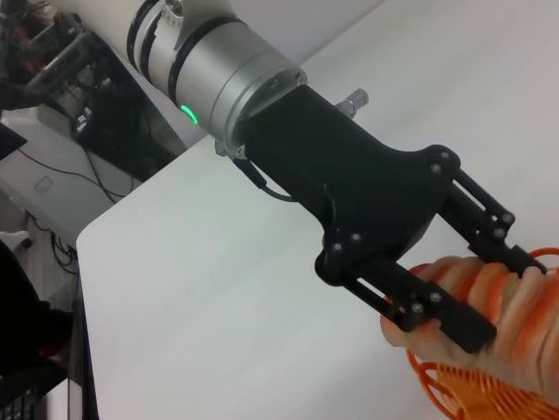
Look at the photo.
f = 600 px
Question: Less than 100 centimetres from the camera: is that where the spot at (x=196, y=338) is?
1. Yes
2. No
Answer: 1

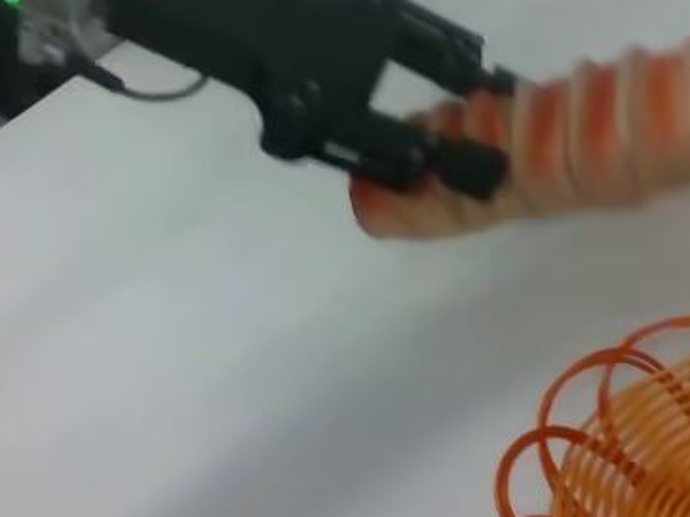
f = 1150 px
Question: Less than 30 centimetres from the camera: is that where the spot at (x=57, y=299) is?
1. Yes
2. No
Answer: 2

